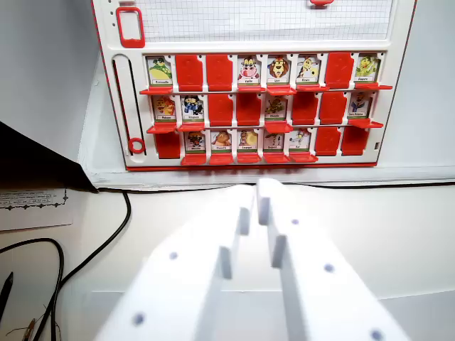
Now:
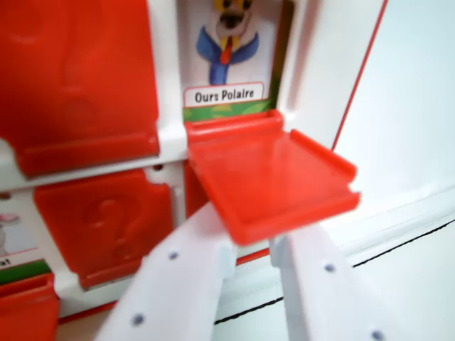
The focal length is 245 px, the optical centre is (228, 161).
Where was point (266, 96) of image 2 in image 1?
[366, 114]
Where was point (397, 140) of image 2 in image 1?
[419, 137]
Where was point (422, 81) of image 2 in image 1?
[429, 116]
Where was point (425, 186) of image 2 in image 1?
[440, 162]
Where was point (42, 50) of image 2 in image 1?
[331, 104]
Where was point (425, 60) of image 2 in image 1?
[429, 109]
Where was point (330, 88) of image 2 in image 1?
[382, 113]
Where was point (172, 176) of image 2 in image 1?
[341, 130]
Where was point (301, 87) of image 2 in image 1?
[375, 112]
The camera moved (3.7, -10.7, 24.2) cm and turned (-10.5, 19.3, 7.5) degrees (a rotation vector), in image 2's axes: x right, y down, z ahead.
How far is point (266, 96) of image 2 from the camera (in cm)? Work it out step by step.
Match in image 1: (366, 114)
Lens distortion: small
Without the rotation = (366, 114) rotated by (10.5, -19.3, -7.5) degrees = (267, 62)
Disparity in y = 62 - 96 = -34 px
Pixels from centre = 62 - 161 = -99 px
Depth = (focal length × move down - pixels from centre × move ahead) / disparity = (245 × (-10.7) - (-99) × 24.2) / (-34) = (-2621.5 - (-2395.8)) / (-34) = -225.7 / (-34) = 6.6 cm
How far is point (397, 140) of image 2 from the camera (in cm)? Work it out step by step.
Match in image 1: (419, 137)
Lens distortion: small
Without the rotation = (419, 137) rotated by (10.5, -19.3, -7.5) degrees = (309, 81)
Disparity in x = 309 - 397 = -88 px
Pixels from centre = 309 - 228 = 81 px
Depth = (focal length × move right - pixels from centre × move ahead) / disparity = (245 × 3.7 - 81 × 24.2) / (-88) = (906.5 - 1960.2) / (-88) = -1053.7 / (-88) = 12.0 cm
